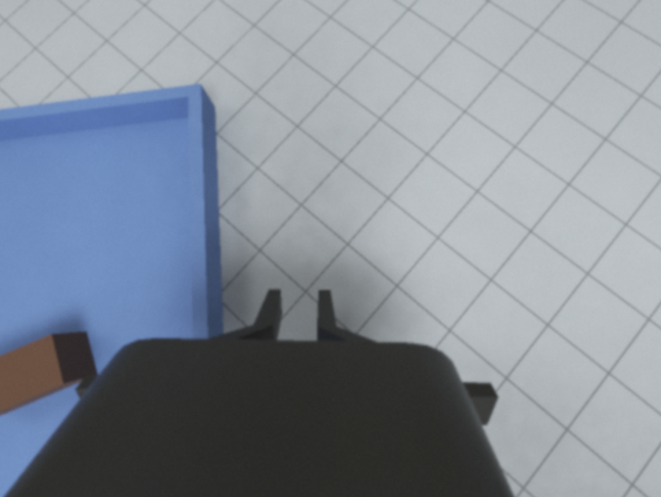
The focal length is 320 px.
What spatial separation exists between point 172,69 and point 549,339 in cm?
26.5

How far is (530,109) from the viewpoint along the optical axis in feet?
0.606

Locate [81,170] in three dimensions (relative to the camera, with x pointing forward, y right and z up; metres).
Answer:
(0.184, -0.147, 0.046)

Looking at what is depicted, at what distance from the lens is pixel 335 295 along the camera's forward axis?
168 millimetres

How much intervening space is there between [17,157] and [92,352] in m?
0.129

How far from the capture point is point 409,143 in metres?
0.183

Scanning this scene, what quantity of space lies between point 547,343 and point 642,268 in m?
0.063

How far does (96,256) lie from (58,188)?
5.0 centimetres

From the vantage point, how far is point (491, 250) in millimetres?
170

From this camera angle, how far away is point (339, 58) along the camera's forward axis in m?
0.196

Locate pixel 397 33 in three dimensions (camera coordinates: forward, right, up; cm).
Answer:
(19.7, 4.1, 13.1)

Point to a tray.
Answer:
[88,243]

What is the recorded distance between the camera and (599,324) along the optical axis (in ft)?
0.529

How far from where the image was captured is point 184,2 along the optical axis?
0.682ft

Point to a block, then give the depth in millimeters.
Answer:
(29,374), 142 millimeters

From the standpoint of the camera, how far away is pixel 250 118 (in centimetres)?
19.0
